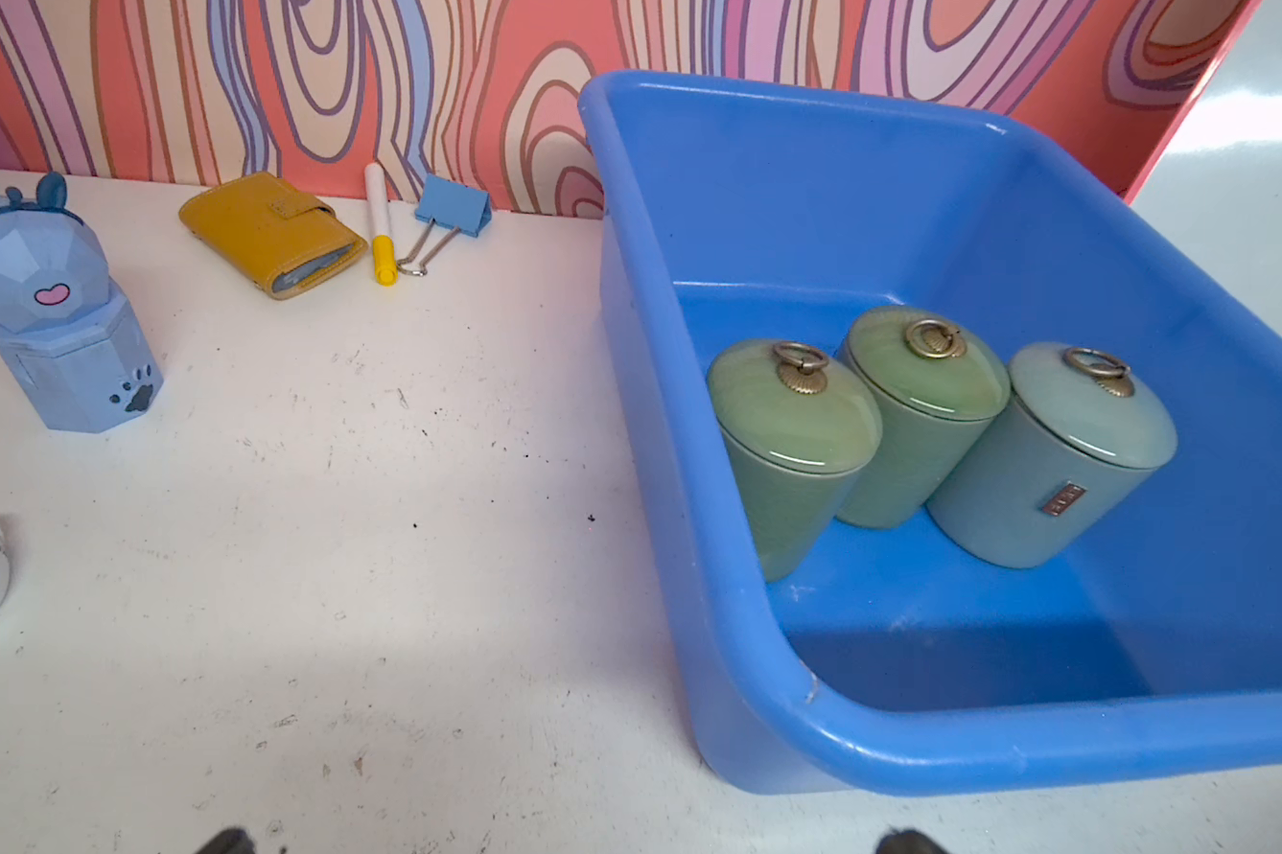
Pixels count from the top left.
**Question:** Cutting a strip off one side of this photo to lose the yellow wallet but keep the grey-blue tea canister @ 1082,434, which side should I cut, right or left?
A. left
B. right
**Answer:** A

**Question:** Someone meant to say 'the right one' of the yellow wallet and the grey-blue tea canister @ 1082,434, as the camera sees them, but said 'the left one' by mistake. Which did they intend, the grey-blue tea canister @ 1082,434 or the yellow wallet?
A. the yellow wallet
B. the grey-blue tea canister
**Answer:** B

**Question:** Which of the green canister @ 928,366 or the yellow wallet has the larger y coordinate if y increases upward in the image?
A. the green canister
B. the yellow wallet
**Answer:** B

